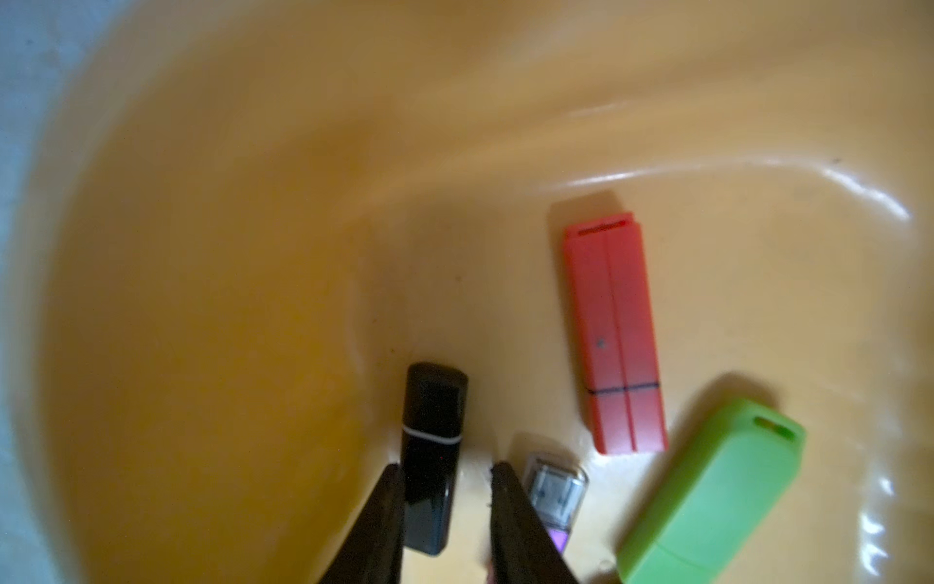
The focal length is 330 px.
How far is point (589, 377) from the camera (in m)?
0.083
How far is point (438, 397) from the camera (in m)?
0.091
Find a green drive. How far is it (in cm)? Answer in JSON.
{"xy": [718, 485], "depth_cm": 8.1}
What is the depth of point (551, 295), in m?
0.088
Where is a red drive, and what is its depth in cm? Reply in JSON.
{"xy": [614, 329], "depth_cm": 8.0}
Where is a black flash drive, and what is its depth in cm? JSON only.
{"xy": [434, 405], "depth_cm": 9.1}
